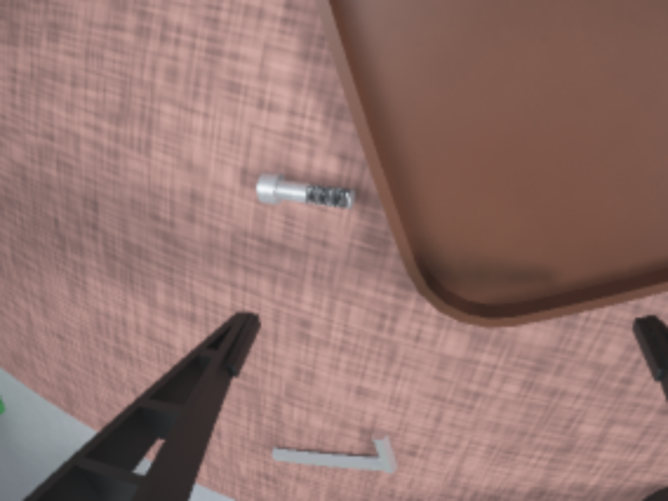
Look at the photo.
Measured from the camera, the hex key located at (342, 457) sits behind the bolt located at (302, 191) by 5.8 cm.
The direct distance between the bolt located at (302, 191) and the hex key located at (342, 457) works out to 11.8 cm.
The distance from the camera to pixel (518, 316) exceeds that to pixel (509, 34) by 2.8 cm.
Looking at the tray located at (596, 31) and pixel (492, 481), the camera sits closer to the tray located at (596, 31).
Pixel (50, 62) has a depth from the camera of 16.1 cm.
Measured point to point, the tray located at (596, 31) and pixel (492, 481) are 17.5 cm apart.
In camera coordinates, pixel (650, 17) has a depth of 9.4 cm.
